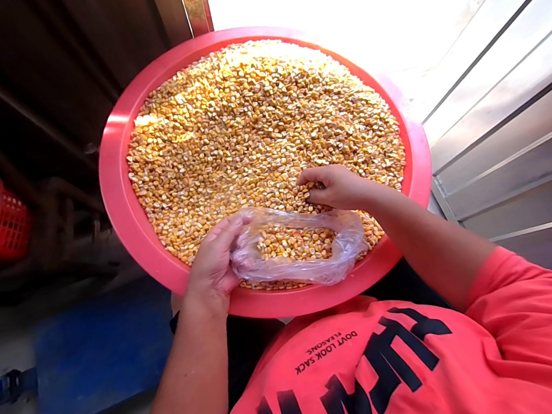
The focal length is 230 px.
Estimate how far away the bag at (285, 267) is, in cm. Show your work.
Edge pixels: (234, 244), (367, 248)
Physical size ≈ 21.2 cm
Size in the image = √((367 − 234)² + (248 − 244)²) = 133 px
Distance from the camera = focal length × physical size ÷ size in the image = 230 × 21.2 ÷ 133 = 36.7 cm
